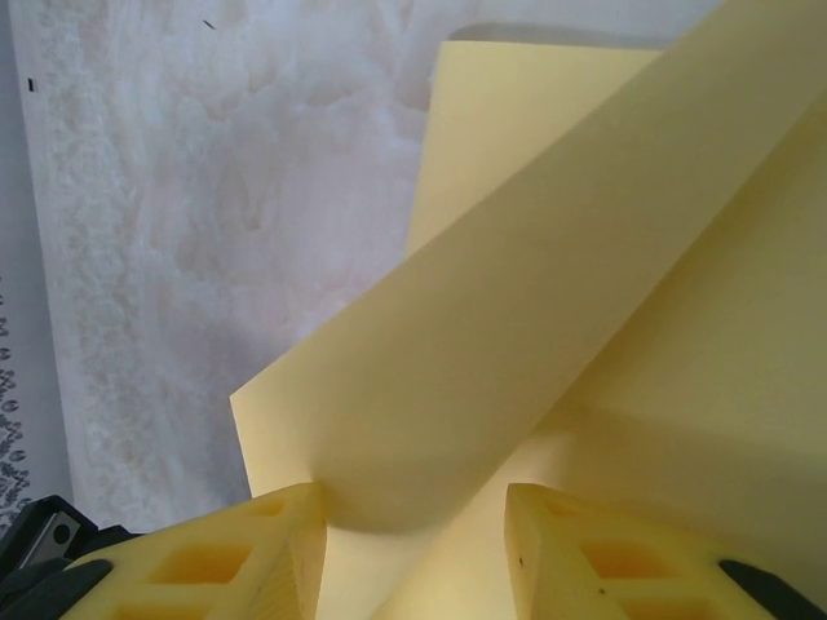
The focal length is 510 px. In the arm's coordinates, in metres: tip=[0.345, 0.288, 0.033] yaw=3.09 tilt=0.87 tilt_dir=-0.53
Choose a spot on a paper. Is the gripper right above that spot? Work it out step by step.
Paper: pixel (517, 323)
Spot straight below the gripper: (432, 500)
Offset right in the picture ≈ 0.012 m
Offset up in the picture ≈ 0.035 m
Picture right, in the arm's axes = (cos(yaw), sin(yaw)) = (cos(3.09), sin(3.09)) = (-0.999, 0.052)
Picture up, in the arm's axes = (-sin(yaw), cos(yaw)) = (-0.052, -0.999)
Move = offset right × picture right + offset up × picture up = 0.012 × (-0.999, 0.052) + 0.035 × (-0.052, -0.999) = (-0.014, -0.034) m
Target = tip + move = (0.345, 0.288) + (-0.014, -0.034) = (0.331, 0.254) m
Distance to move = √((-0.014)² + (-0.034)²) = 0.037 m
Lined up (within 0.02 m)? 0.037 ≥ 0.02, so no
